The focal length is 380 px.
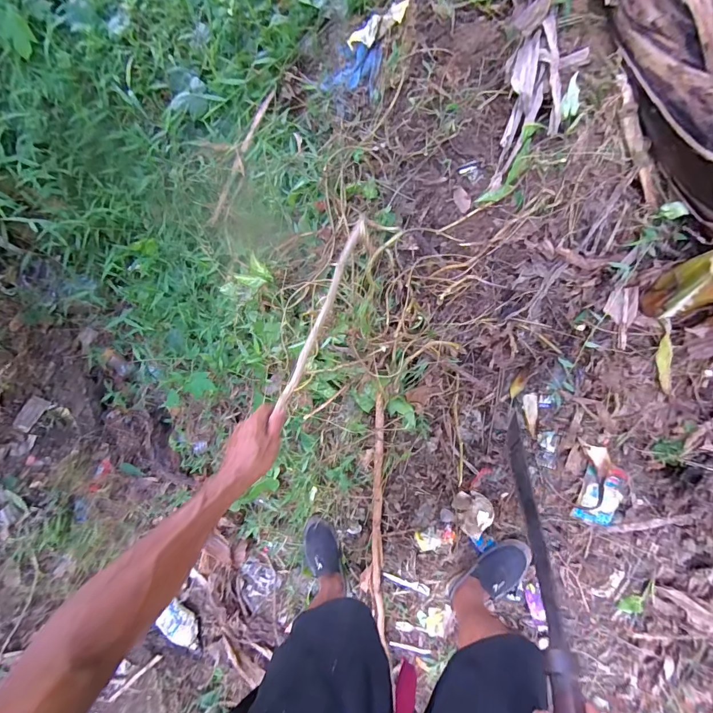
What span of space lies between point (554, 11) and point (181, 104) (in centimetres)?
95.2

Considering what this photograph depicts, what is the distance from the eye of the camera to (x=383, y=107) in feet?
3.449

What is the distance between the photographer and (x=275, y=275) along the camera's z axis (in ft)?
3.201

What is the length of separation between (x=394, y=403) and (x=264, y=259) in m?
0.494

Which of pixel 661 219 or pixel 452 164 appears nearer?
pixel 661 219

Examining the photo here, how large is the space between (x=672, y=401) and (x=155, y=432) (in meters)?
1.521

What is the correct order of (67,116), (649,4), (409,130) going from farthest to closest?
(67,116) → (409,130) → (649,4)

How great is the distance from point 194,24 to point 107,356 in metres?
1.051

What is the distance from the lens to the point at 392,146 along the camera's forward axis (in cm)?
105.0

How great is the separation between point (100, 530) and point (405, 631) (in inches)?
40.07

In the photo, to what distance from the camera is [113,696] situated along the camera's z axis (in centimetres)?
113.3

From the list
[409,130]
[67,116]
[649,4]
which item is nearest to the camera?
[649,4]

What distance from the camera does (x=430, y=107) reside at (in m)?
0.969

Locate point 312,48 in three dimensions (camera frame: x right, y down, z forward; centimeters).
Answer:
(-12.4, -86.5, 107.6)

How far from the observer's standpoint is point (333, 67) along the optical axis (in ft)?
3.562

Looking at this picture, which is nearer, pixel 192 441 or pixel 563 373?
pixel 563 373

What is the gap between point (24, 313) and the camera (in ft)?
4.412

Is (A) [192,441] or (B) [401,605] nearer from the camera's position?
(B) [401,605]

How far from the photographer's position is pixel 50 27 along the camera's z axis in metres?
1.058

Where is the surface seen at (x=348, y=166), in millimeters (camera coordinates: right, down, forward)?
(-22, -501, 1009)

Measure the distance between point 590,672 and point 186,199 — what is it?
174.7 centimetres

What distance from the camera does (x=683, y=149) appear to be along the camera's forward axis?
27.84 inches

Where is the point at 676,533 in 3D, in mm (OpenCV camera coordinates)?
(810, 448, 970)
